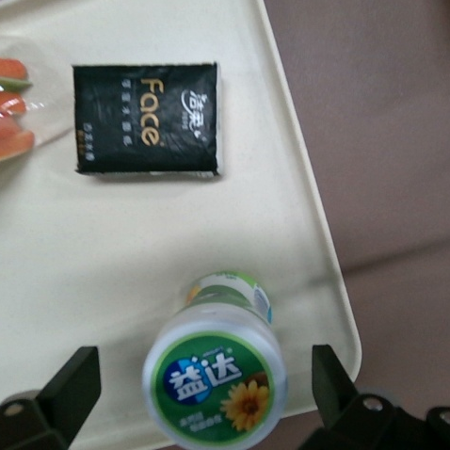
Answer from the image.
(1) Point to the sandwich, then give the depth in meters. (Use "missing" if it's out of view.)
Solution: missing
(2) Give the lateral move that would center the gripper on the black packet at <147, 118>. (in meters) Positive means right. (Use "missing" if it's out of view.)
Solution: -0.032
